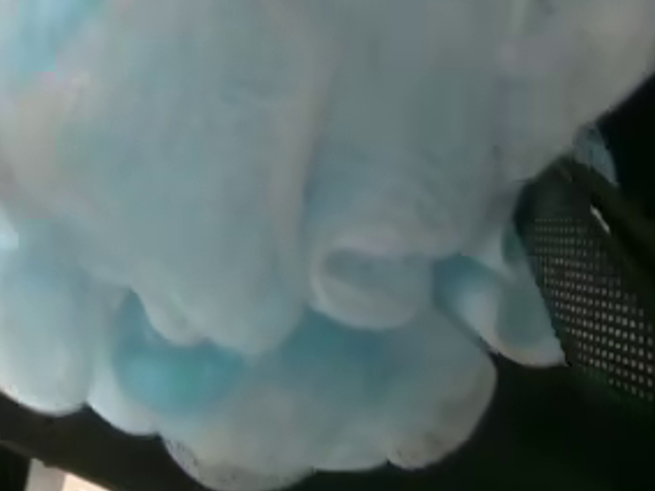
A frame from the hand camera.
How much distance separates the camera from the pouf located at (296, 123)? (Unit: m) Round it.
0.11
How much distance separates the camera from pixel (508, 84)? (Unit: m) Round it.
0.12
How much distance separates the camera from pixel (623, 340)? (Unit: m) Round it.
0.10
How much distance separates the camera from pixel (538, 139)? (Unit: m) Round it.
0.12
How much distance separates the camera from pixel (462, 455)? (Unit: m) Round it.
0.27
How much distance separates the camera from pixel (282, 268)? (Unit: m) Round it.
0.12
